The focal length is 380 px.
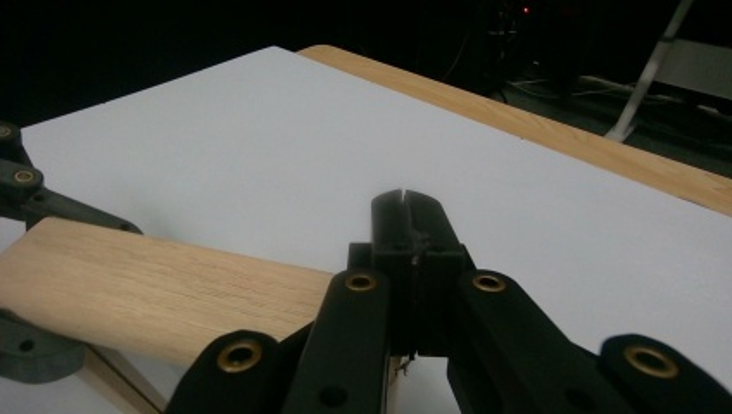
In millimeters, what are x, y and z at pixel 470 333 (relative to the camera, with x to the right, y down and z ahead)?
(18, 22, 64)

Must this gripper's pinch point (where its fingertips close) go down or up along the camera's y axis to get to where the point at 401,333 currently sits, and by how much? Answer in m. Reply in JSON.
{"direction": "down", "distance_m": 0.021}

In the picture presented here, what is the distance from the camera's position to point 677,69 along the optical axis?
1313mm

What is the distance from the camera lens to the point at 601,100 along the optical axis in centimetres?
173.6

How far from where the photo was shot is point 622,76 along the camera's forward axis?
174.3 cm

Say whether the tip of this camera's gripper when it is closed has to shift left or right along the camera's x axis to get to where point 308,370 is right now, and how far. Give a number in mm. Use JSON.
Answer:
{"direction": "left", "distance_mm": 17}

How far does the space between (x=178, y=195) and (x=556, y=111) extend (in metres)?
1.748

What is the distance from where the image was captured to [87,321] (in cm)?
9.9

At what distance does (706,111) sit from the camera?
1.658m

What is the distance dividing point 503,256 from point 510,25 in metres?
1.709

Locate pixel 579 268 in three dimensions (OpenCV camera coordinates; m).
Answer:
(0.146, 0.042, 0.255)

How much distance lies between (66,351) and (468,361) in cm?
10.6

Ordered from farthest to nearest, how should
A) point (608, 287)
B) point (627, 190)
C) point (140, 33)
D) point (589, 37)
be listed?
1. point (589, 37)
2. point (140, 33)
3. point (627, 190)
4. point (608, 287)

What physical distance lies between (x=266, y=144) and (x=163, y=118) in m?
0.136

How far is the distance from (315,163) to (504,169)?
0.567 ft

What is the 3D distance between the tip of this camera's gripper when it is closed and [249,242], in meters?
0.188

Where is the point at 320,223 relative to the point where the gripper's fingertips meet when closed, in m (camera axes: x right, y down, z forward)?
(-0.043, 0.006, 0.177)

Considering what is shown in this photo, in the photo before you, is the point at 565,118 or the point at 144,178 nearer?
the point at 144,178

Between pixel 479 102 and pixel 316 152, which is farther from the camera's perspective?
pixel 479 102

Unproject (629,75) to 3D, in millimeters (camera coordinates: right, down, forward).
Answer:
(1220, -609, 1722)

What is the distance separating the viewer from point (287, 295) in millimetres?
93

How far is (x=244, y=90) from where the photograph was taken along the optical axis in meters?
0.461

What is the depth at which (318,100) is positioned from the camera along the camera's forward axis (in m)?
0.440

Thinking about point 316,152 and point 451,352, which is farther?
point 316,152

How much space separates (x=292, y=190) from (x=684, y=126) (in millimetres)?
1935

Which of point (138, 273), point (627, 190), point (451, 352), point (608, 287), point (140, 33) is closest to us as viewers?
point (451, 352)

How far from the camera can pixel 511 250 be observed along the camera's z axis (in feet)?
0.879
